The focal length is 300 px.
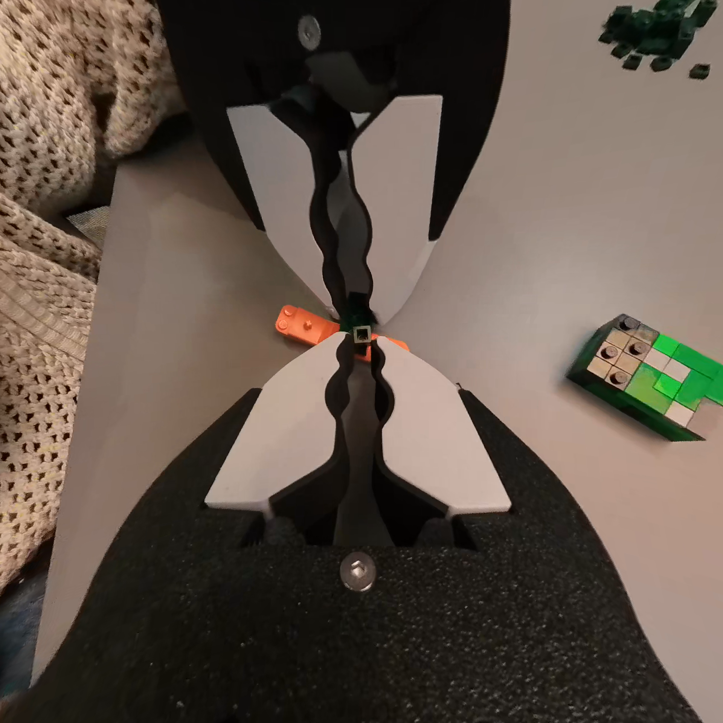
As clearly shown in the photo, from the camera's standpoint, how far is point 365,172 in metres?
0.098

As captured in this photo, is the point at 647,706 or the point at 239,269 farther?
the point at 239,269

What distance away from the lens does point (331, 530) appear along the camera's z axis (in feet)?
0.460

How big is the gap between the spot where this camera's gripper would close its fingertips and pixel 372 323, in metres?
0.016

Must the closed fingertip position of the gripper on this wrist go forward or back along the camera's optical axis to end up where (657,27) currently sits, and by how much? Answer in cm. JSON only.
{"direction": "forward", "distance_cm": 4.6}

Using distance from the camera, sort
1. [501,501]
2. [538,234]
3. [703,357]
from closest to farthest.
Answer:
[501,501]
[703,357]
[538,234]

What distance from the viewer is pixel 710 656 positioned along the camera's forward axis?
111 mm

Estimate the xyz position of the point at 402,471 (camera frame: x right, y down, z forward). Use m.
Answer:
(0.009, 0.025, 0.070)

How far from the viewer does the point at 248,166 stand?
10.7 cm

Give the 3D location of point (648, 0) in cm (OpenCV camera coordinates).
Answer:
(19.5, -24.5, 20.6)

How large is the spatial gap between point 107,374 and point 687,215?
1.096 feet

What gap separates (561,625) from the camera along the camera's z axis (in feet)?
0.144

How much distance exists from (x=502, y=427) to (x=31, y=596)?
0.315 metres

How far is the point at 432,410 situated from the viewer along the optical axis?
8.6cm

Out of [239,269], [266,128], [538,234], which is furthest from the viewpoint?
[239,269]

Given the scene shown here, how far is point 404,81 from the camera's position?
0.079 metres

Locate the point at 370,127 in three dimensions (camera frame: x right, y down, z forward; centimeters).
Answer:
(0.3, -6.8, 8.9)

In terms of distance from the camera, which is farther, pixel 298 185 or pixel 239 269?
pixel 239 269

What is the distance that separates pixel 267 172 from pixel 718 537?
0.222 meters

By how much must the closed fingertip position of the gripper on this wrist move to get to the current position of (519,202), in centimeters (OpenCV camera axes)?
(9.1, -8.3, 3.3)

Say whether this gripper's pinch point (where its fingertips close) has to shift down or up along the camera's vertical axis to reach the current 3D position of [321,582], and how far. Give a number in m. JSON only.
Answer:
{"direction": "down", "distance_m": 0.045}

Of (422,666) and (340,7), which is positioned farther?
(340,7)

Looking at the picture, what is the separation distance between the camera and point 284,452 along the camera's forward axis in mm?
74

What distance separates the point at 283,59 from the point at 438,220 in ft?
0.200

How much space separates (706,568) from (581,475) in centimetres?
5.1

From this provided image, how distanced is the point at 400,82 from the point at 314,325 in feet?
0.339

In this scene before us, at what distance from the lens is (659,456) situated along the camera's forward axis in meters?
0.131
